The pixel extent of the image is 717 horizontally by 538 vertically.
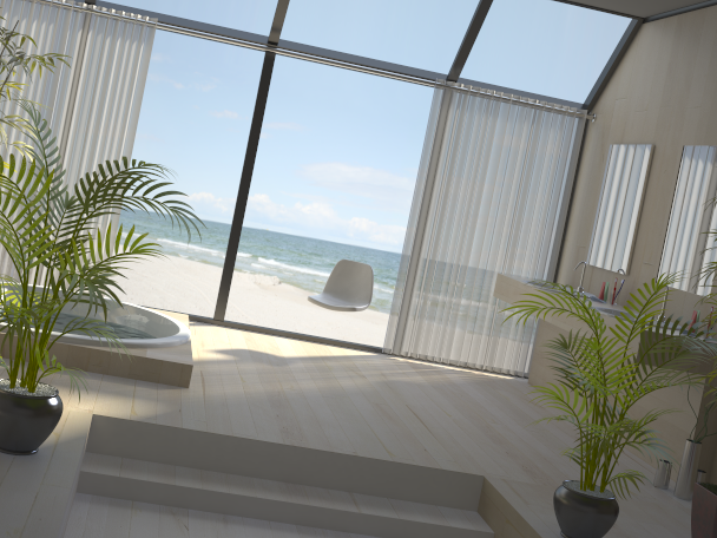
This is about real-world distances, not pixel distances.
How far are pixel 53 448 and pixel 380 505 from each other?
60.0 inches

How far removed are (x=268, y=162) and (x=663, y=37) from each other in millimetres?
11434

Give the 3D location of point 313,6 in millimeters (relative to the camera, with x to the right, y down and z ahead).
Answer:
(-777, -4505, 17652)

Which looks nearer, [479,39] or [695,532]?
[695,532]

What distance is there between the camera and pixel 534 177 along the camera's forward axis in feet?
26.0

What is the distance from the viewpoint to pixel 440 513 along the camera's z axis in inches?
192

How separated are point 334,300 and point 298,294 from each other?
10.7 m

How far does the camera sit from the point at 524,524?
4.45 metres

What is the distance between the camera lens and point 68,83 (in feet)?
23.6

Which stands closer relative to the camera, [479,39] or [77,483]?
[77,483]

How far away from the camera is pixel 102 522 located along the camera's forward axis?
4.14 metres

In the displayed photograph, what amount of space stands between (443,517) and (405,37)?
13939mm

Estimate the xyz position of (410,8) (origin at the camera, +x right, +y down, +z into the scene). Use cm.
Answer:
(91, -447, 1775)

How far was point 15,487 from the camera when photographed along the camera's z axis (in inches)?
140

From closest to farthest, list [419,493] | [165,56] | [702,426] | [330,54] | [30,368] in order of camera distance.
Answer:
1. [30,368]
2. [419,493]
3. [702,426]
4. [330,54]
5. [165,56]

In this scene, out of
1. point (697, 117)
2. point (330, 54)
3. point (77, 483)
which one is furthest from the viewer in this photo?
point (330, 54)

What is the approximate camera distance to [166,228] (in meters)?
17.7

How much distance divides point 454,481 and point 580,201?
3513mm

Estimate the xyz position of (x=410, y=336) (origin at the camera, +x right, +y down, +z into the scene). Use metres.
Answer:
(0.39, 0.50, 7.85)

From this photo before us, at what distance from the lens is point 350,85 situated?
58.6 ft

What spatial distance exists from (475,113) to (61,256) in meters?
4.50

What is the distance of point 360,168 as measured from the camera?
18.0 metres
